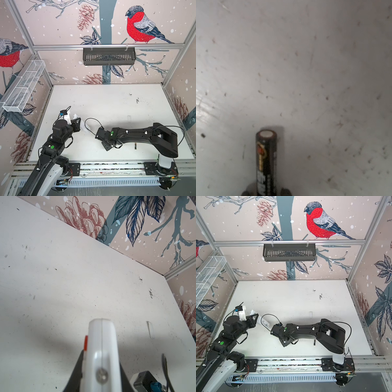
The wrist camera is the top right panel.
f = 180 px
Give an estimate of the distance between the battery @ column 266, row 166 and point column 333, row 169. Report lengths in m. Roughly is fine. 0.04 m
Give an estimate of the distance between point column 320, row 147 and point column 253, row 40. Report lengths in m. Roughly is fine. 0.06 m
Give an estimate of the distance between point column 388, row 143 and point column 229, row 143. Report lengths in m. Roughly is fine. 0.08 m
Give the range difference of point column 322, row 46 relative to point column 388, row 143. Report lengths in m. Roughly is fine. -0.02 m
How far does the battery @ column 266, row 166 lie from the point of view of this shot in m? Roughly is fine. 0.08 m
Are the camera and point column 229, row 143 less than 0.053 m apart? no
